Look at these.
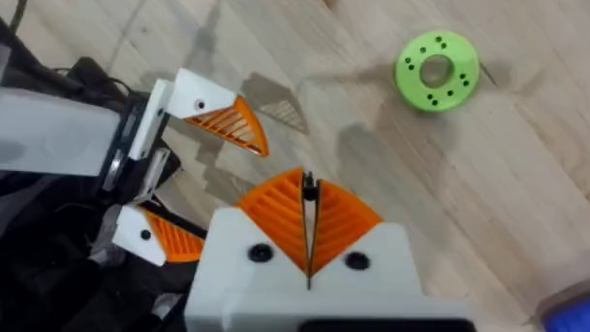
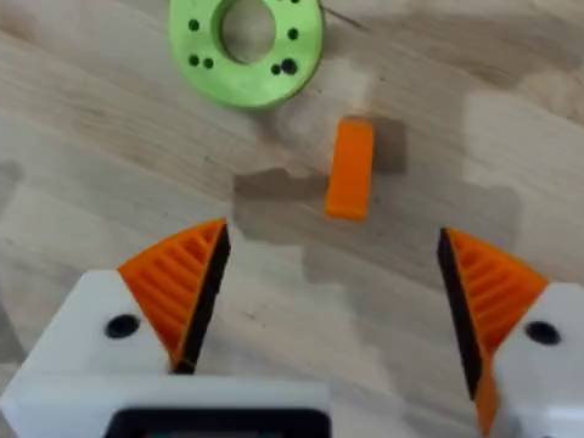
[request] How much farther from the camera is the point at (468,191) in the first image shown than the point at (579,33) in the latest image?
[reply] 187 mm.
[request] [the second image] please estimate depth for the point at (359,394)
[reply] 341 mm.
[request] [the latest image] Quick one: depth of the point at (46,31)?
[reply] 286 mm.
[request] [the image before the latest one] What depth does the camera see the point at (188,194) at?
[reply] 523 mm.
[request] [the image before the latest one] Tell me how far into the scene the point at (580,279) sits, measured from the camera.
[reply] 436 mm.
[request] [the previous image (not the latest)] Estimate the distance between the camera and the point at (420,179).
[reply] 447 mm.
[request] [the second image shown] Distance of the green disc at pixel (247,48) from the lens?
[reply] 273 mm.
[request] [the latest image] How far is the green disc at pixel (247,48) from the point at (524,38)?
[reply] 167 mm.
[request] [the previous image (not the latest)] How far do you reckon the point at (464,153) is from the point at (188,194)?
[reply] 379 mm.
